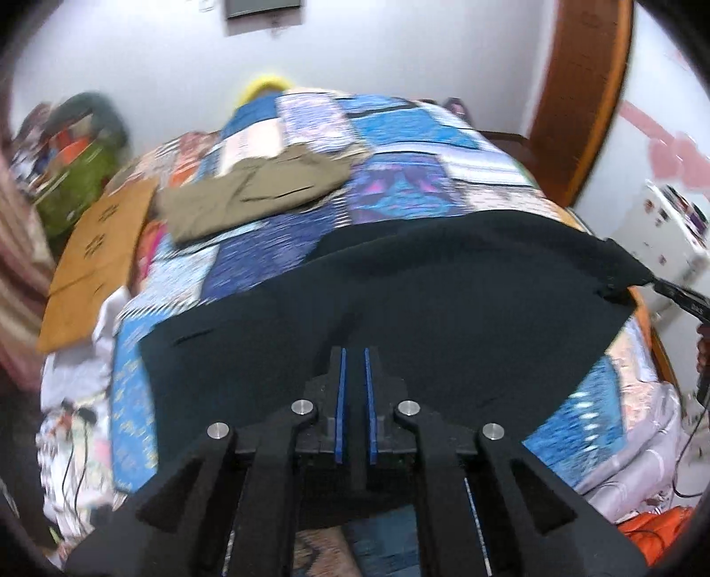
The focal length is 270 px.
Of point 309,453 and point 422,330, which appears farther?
point 422,330

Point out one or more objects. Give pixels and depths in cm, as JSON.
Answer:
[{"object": "patchwork bedspread", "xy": [399, 146], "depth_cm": 45.8}]

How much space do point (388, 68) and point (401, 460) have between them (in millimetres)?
1870

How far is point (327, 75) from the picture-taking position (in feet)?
4.043

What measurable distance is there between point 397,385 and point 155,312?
29.5cm

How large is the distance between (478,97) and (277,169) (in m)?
2.001

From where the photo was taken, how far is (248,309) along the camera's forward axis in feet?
0.733

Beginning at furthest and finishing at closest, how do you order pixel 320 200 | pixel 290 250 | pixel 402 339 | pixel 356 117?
pixel 356 117, pixel 320 200, pixel 290 250, pixel 402 339

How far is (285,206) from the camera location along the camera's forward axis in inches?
16.16

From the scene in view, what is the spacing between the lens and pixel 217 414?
17.0 centimetres

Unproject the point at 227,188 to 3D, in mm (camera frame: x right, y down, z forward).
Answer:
(-223, -173, 419)

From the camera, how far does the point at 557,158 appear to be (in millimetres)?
1576

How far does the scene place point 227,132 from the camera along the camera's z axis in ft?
2.125

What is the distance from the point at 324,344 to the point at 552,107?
2.522 meters

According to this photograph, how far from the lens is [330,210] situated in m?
0.408

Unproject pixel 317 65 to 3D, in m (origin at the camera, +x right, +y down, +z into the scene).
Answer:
(-0.217, -1.261, 1.168)

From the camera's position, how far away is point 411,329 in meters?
0.200

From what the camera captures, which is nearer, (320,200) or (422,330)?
(422,330)
